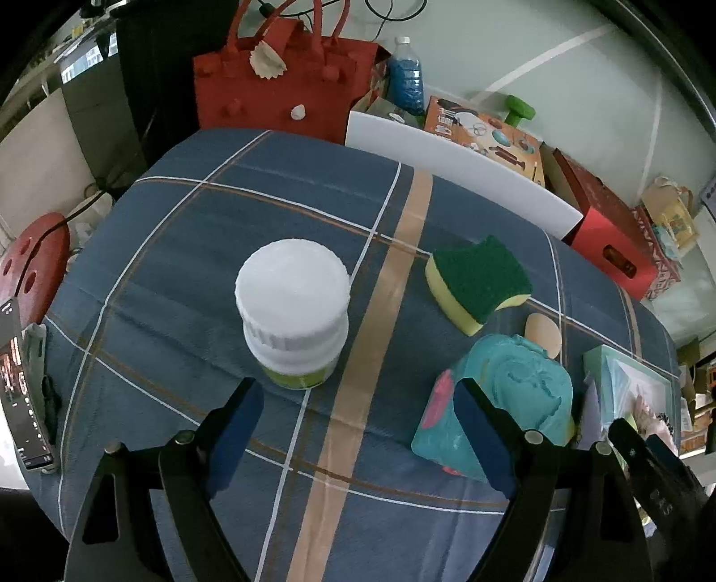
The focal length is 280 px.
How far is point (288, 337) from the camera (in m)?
0.106
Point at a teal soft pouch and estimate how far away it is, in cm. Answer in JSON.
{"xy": [513, 370], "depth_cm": 12.8}
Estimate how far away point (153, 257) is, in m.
0.206
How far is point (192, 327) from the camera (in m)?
0.191
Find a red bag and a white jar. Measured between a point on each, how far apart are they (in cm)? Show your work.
Red bag: pixel (329, 71), depth ≈ 27.0 cm
White jar: pixel (291, 288), depth ≈ 11.4 cm
Difference in the image plane ≈ 31.3 cm
Depth difference = 27.0 - 11.4 = 15.6 cm
Distance = √(difference in the image plane² + depth difference²) = √(31.3² + 15.6²) = 35.0 cm
